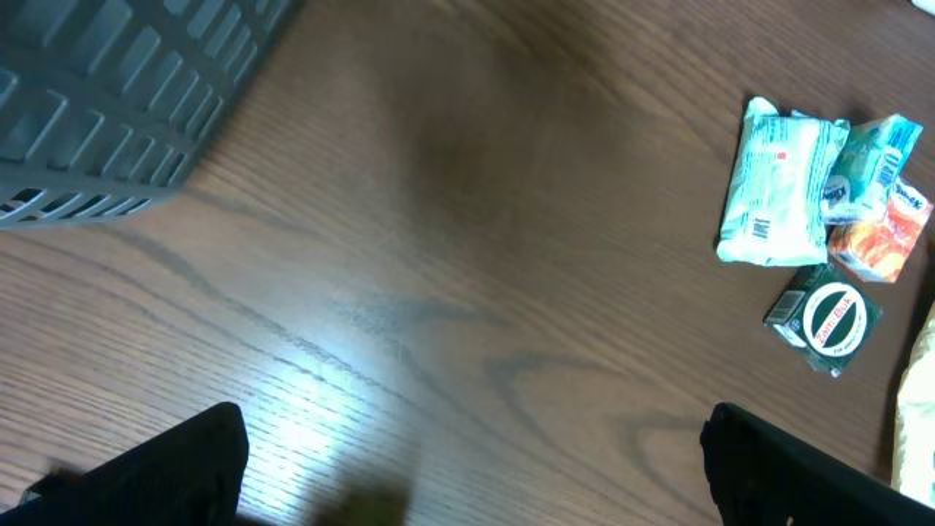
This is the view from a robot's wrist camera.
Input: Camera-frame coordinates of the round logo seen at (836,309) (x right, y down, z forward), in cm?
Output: (27.7, 3.4, 35.7)
